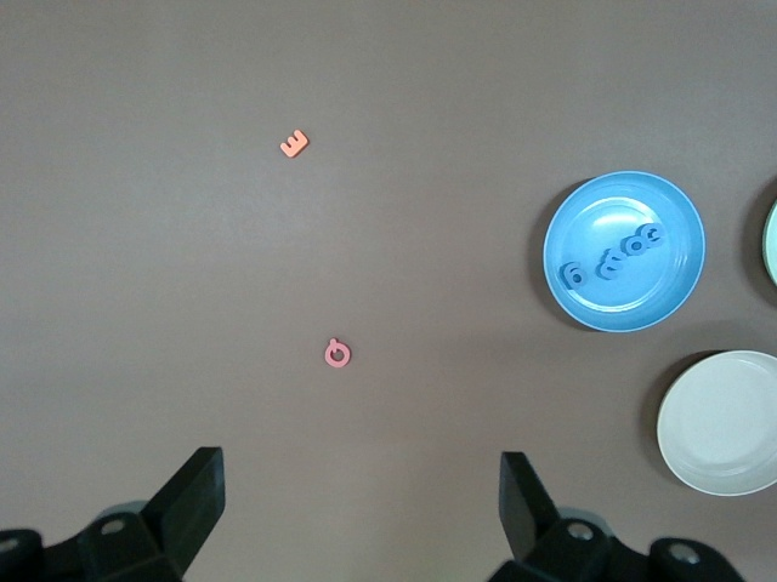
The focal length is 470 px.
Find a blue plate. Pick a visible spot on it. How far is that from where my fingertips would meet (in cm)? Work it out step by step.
Where the fingertips would meet: pixel (362, 473), depth ≈ 16.4 cm
Blue plate: pixel (624, 241), depth ≈ 58.7 cm
Ahead = object depth − fingertip depth = 58.7 − 16.4 = 42.3 cm
Right of the fingertips ≈ 30.1 cm
Down from the fingertips ≈ -13.0 cm
Distance = √(ahead² + right² + down²) = √(42.3² + 30.1² + (-13.0)²) = 53.5 cm
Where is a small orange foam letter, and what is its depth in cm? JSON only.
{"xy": [298, 142], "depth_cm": 58.6}
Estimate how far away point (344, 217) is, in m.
0.599
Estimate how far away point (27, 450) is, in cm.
64.8
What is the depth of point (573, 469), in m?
0.636
